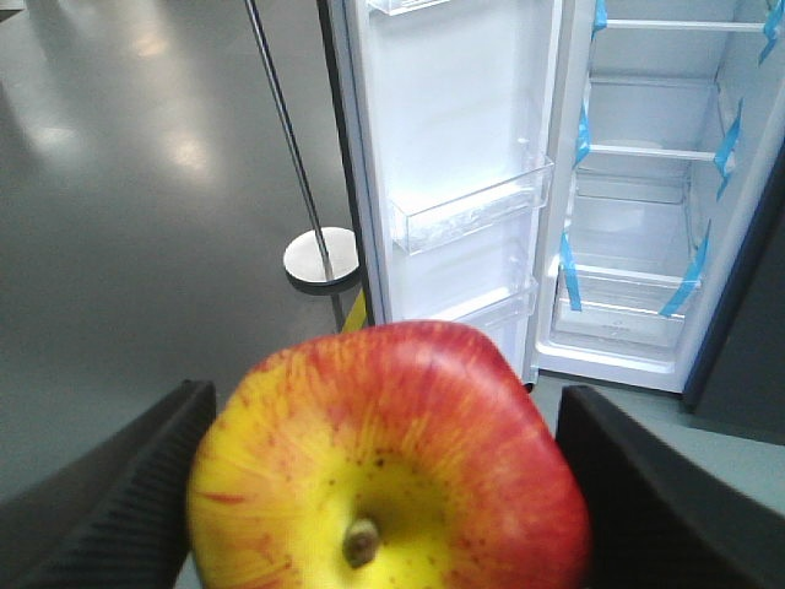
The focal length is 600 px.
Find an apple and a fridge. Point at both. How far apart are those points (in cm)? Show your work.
Apple: at (383, 457), depth ~ 9.5 cm
Fridge: at (530, 220), depth ~ 110.7 cm
Gap across the image ~ 28.7 cm
Depth gap = 110.7 - 9.5 = 101.2 cm
Total distance = sqrt(gap across the image**2 + depth gap**2) = sqrt(28.7**2 + 101.2**2) = 105.2 cm
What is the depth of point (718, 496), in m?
0.079
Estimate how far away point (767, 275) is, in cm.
110.6
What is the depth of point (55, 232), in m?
2.306
